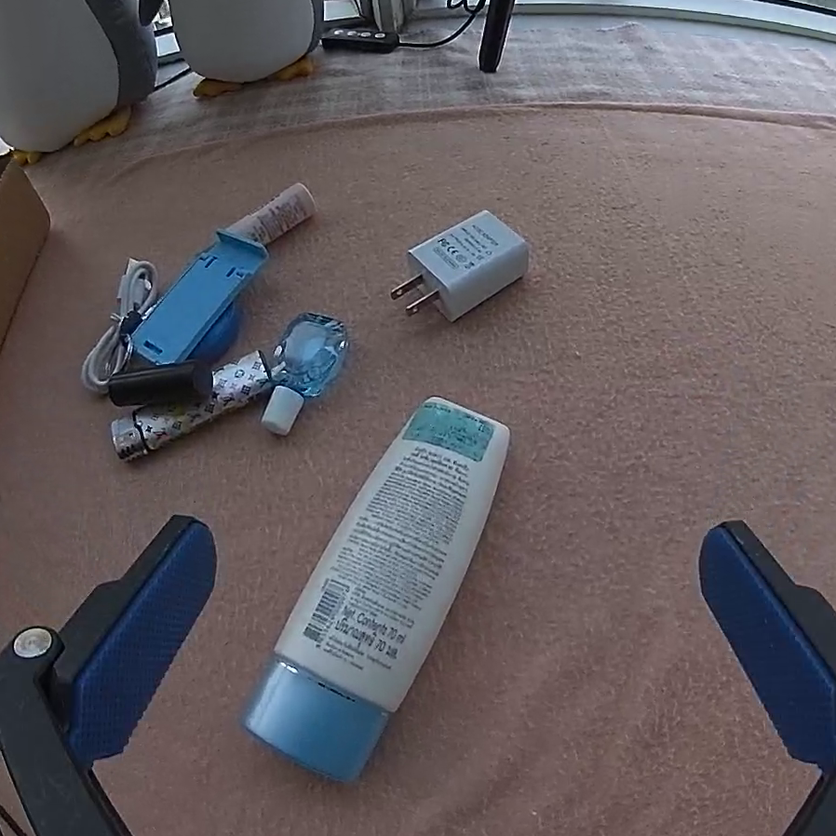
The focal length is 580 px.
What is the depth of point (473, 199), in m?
0.312
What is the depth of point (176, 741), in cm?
16.2
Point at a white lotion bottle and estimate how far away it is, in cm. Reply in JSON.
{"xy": [357, 640], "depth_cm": 16.1}
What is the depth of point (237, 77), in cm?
40.5
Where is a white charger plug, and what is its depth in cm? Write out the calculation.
Pixel: (476, 258)
Endpoints: (436, 235), (480, 302)
Span in pixels = sqrt((480 - 436)**2 + (302 - 235)**2) = 80 px
Physical span ~ 3.7 cm
Depth = focal length * physical span / span in pixels = 580 * 3.7 / 80 = 26.8 cm
